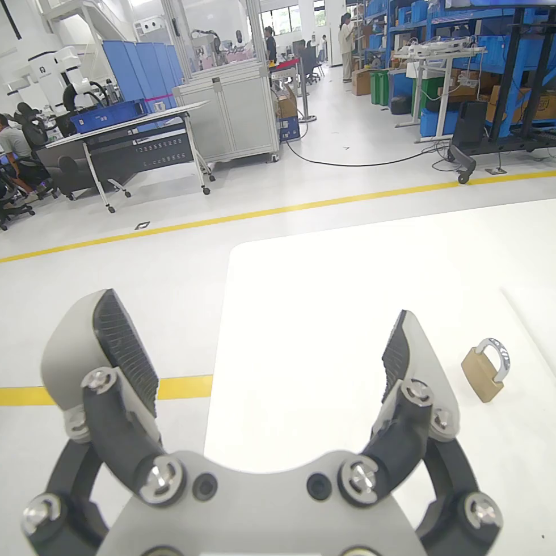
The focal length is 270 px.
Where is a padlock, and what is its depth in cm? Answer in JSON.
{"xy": [487, 381], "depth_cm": 24.7}
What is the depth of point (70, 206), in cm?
316.8
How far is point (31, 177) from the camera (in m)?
3.662
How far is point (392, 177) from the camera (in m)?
2.187
